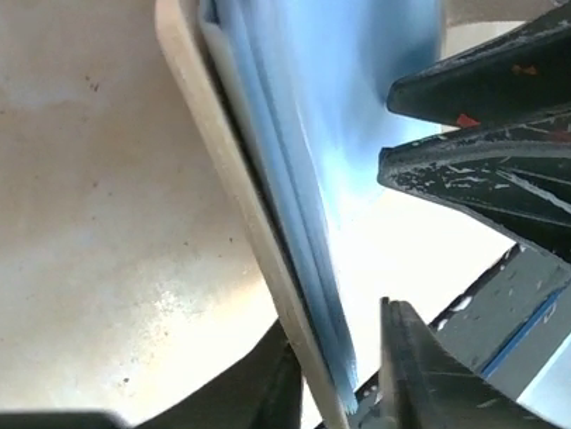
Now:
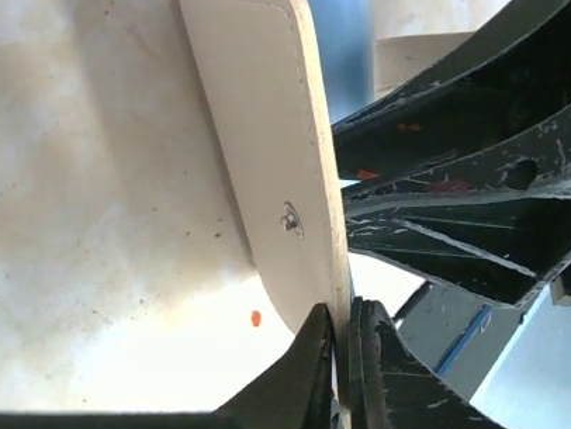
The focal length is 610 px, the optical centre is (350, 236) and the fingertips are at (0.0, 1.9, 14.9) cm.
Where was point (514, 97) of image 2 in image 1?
out of view
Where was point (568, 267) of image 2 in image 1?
out of view
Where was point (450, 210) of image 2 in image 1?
[563, 166]
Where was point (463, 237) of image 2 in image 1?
out of view
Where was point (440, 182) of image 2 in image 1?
[562, 131]
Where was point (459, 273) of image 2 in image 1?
[554, 241]
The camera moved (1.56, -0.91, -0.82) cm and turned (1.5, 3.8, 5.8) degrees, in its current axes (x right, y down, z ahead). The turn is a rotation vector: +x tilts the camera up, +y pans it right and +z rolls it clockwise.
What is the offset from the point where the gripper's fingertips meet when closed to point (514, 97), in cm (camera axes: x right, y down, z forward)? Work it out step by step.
Same point in image 1: out of view, so can't triangulate
Depth ≈ 18.2 cm
Right of the camera = (x − centre x) × depth ÷ focal length = (514 − 350) × 18.2 ÷ 610 = 4.9 cm
Down from the camera = (y − centre y) × depth ÷ focal length = (97 − 236) × 18.2 ÷ 610 = -4.1 cm
Offset = (right, down, depth) − fingertips = (4.9, -4.1, 18.2) − (0.0, 1.9, 14.9) = (4.9, -6.0, 3.3) cm
Would the fingertips close on that exact spot? no
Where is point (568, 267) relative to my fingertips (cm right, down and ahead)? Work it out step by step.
Same point in image 1: out of view, so can't triangulate
Depth ≈ 18.9 cm
Right of the camera = (x − centre x) × depth ÷ focal length = (568 − 350) × 18.9 ÷ 610 = 6.8 cm
Down from the camera = (y − centre y) × depth ÷ focal length = (267 − 236) × 18.9 ÷ 610 = 1.0 cm
Offset = (right, down, depth) − fingertips = (6.8, 1.0, 18.9) − (0.0, 1.9, 14.9) = (6.8, -0.9, 4.0) cm
Would the fingertips close on that exact spot? no
